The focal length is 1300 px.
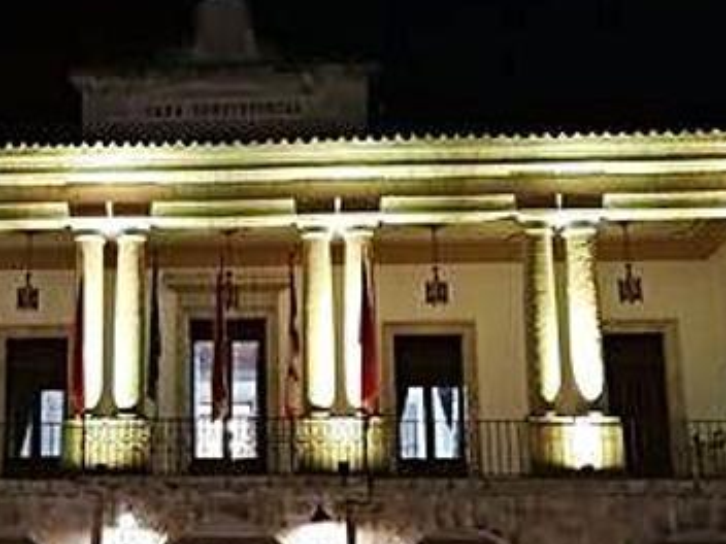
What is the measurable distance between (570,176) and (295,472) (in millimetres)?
6317

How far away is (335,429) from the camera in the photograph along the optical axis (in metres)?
19.3

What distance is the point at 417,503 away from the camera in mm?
18895

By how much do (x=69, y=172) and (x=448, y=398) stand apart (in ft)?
23.7

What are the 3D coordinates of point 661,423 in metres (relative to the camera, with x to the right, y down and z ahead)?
(4.76, 2.47, 21.89)

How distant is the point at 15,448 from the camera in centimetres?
2110

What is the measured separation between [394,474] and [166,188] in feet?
18.7

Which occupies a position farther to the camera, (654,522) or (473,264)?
(473,264)

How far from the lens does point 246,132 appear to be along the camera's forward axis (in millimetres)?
21726

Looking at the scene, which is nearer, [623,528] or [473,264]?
[623,528]

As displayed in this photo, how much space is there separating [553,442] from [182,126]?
794 centimetres

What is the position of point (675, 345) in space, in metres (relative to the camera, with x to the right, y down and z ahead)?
(5.03, 1.22, 22.20)

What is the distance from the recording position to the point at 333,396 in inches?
774

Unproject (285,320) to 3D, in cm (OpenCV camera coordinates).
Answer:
(-129, 81, 2181)

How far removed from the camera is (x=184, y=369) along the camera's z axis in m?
21.6

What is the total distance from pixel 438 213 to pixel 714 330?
5171 mm

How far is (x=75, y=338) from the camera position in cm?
1963

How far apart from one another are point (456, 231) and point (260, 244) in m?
3.16

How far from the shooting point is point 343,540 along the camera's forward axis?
18.7 meters

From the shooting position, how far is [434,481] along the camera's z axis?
1886 centimetres
